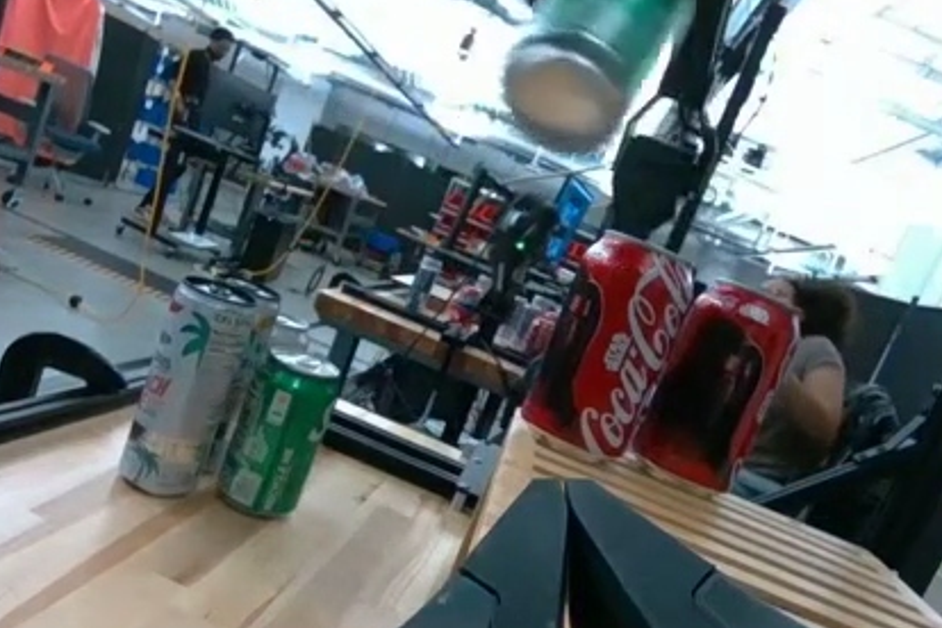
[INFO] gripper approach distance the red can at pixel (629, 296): 322 mm.
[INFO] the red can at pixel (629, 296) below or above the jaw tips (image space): Above.
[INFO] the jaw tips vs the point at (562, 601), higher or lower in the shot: Higher.
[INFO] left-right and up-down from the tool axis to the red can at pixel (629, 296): Right: 63 mm and down: 41 mm.
